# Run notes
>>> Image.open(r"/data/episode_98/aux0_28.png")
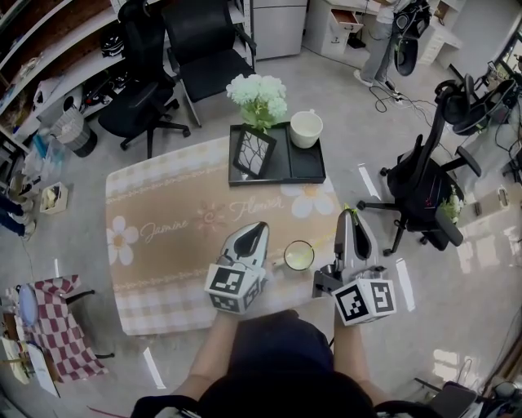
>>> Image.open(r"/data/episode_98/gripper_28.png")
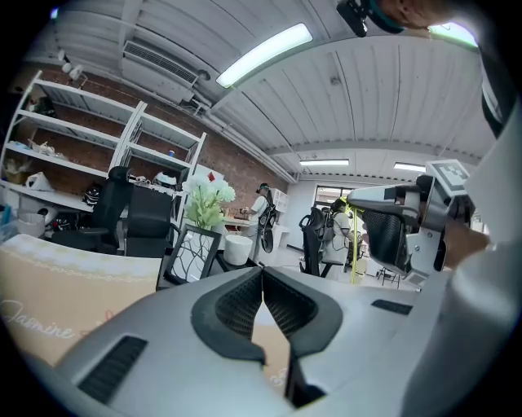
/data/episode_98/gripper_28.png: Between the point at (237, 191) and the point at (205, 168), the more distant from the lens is the point at (237, 191).
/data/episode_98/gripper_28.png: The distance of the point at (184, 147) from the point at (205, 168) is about 2.4 feet.
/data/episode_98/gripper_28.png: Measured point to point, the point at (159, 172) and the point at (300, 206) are 14.0 feet apart.
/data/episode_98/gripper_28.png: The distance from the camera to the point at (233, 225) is 7.9 feet.
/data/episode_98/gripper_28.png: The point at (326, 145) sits 7.7 feet from the camera.
